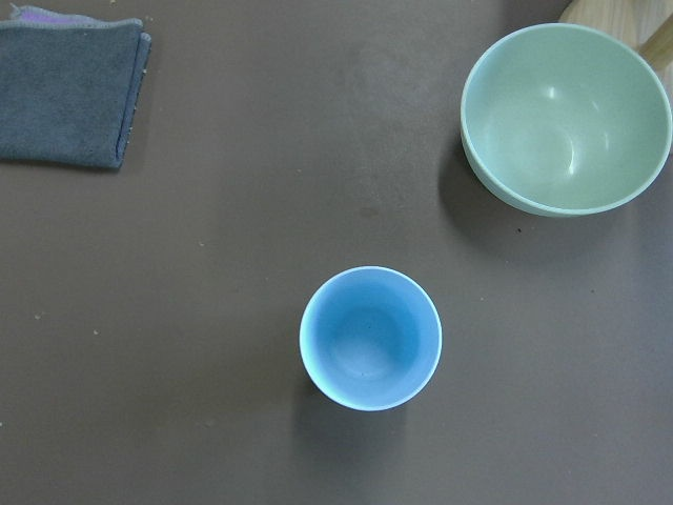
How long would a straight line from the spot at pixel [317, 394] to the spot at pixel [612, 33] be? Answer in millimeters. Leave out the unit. 355
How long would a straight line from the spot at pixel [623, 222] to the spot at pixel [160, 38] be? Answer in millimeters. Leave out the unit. 393
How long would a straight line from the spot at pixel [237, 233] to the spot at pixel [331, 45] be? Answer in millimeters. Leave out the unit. 172
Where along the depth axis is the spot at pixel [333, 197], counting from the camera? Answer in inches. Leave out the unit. 14.5
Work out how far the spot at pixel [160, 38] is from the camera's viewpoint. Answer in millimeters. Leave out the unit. 404
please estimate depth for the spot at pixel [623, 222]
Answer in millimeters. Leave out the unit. 357
